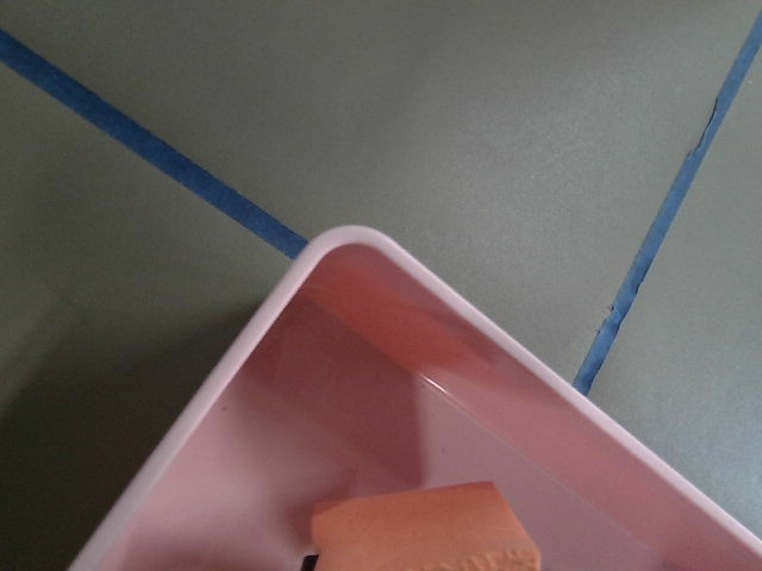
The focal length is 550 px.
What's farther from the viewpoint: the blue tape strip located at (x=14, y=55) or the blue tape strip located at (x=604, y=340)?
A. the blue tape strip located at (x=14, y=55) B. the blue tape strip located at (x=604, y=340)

B

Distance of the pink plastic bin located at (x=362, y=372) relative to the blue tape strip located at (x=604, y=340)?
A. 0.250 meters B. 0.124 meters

B

